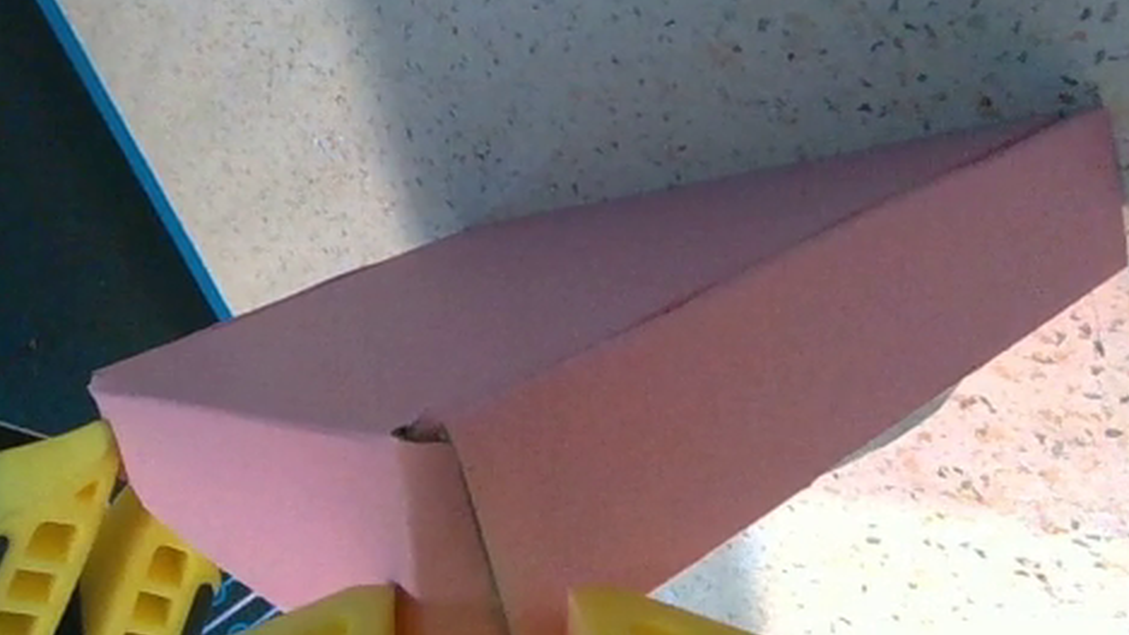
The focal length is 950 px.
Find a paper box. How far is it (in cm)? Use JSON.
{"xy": [516, 412], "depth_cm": 9.3}
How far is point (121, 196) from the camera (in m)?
0.638
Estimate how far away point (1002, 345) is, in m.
0.141
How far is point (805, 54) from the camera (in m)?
0.186
